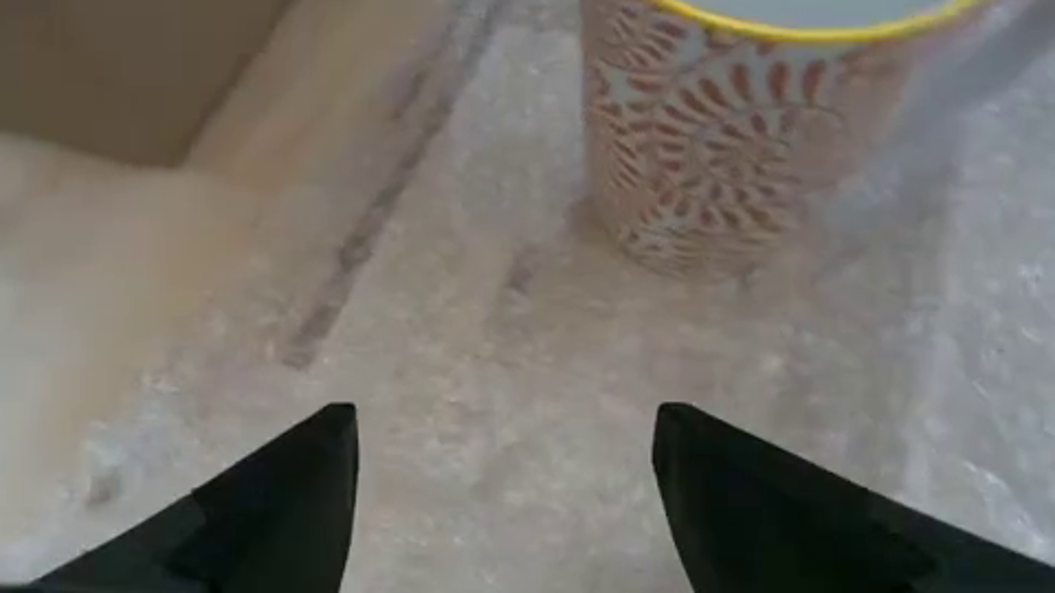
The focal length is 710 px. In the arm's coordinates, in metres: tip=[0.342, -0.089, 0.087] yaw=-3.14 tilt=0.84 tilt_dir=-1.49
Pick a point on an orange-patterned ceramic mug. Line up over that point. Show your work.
Orange-patterned ceramic mug: at (794, 75)
Where the gripper would land: (519, 547)
Gap right in the image: about 0.056 m
Gap up in the image: about 0.071 m
Image right, in the arm's axes = (cos(yaw), sin(yaw)) = (cos(-3.14), sin(-3.14)) = (-1.000, -0.002)
Image up, in the arm's axes = (-sin(yaw), cos(yaw)) = (0.002, -1.000)
Move = gap right * image right + gap up * image up = 0.056 * (-1.000, -0.002) + 0.071 * (0.002, -1.000) = (-0.056, -0.071) m
Target = tip + move = (0.342, -0.089) + (-0.056, -0.071) = (0.286, -0.160) m
Distance to move = sqrt((-0.056)^2 + (-0.071)^2) = 0.090 m
Lined up already (within 0.02 m)? 0.090 >= 0.02, so no
